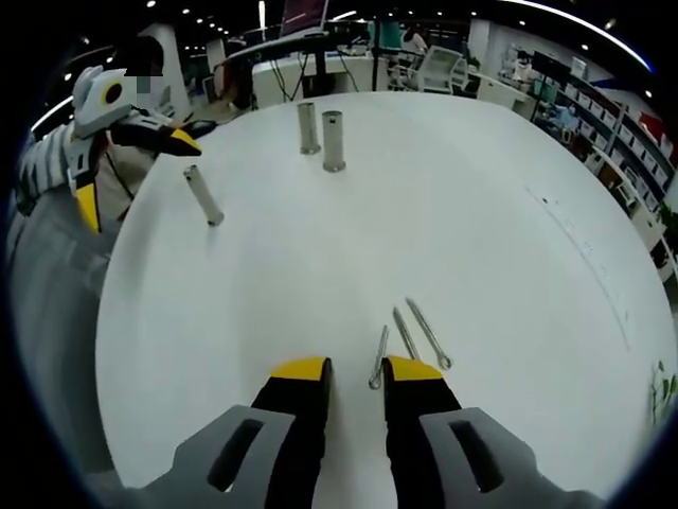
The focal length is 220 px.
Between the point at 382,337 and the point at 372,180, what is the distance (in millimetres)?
159

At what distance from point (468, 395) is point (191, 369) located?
0.185m

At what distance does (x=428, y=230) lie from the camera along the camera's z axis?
0.183 meters

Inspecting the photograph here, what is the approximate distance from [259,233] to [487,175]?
0.283 meters

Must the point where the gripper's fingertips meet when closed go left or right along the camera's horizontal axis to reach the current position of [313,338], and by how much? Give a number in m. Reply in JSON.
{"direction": "left", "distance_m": 0.027}

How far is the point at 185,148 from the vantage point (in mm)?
183

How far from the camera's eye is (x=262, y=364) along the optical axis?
121 millimetres

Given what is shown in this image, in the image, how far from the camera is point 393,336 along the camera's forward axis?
133 mm

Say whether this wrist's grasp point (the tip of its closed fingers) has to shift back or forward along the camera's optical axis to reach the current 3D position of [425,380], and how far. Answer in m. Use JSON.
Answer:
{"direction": "back", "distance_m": 0.041}

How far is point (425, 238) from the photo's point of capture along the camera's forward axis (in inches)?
7.03

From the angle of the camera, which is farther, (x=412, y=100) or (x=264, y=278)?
(x=412, y=100)

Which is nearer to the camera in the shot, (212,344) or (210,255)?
(212,344)

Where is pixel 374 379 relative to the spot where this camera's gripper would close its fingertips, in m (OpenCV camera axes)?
(0.010, 0.008, -0.008)

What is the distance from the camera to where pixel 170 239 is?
0.181 m

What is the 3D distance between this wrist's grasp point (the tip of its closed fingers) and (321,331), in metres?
0.029

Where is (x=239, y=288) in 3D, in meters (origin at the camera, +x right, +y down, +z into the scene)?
(-0.081, 0.022, 0.151)

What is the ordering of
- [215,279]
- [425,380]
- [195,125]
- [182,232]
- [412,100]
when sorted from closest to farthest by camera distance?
[425,380] → [215,279] → [182,232] → [195,125] → [412,100]

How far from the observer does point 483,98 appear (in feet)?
6.700

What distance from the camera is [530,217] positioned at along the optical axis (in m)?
0.199

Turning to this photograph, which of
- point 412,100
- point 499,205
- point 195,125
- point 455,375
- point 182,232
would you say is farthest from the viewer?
point 412,100

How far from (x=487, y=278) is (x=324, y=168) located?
197 millimetres

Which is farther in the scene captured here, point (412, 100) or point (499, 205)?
point (412, 100)

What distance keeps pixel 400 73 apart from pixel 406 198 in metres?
2.549

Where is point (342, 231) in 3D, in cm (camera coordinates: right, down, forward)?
(-0.6, -2.3, 18.2)

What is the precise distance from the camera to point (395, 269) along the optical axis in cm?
16.1

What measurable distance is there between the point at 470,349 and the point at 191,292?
0.213 meters

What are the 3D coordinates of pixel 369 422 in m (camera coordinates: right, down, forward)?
(0.011, 0.092, 0.102)
